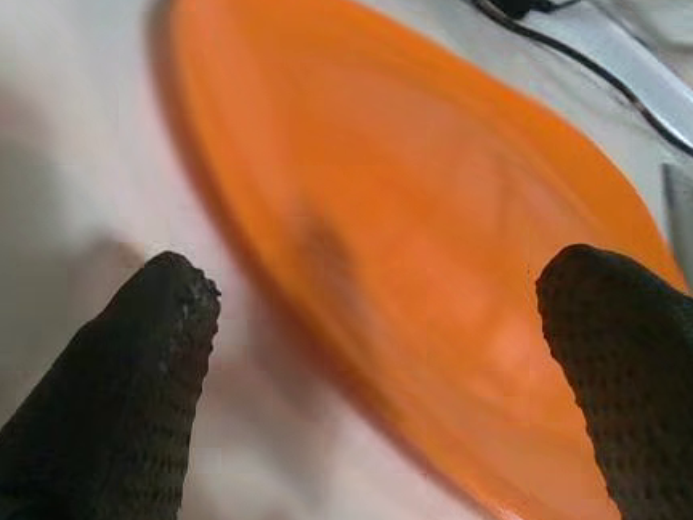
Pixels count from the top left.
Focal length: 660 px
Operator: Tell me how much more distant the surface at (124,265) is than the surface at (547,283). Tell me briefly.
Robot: 1.4 inches more distance.
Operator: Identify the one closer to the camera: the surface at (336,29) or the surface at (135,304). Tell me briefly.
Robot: The surface at (135,304) is closest.
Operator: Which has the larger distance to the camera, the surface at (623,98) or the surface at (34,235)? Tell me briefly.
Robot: The surface at (623,98) is further away.
